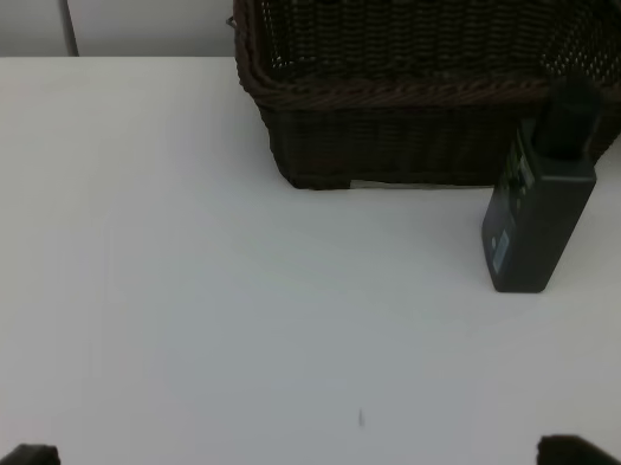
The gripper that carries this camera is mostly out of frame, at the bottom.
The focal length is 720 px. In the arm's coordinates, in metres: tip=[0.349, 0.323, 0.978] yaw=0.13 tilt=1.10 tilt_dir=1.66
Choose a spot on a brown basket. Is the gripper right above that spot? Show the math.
Brown basket: pixel (393, 91)
Going straight down, the gripper lands: below the picture
Offset right in the picture ≈ 0.086 m
Offset up in the picture ≈ 0.331 m
Picture right, in the arm's axes = (cos(yaw), sin(yaw)) = (cos(0.13), sin(0.13)) = (0.992, 0.130)
Picture up, in the arm's axes = (-sin(yaw), cos(yaw)) = (-0.130, 0.992)
Move = offset right * picture right + offset up * picture up = 0.086 * (0.992, 0.130) + 0.331 * (-0.130, 0.992) = (0.042, 0.340) m
Goal = tip + move = (0.349, 0.323) + (0.042, 0.340) = (0.391, 0.663) m
Length of the move = sqrt(0.042^2 + 0.340^2) = 0.343 m
Lined up (within 0.02 m)? 0.343 >= 0.02, so no
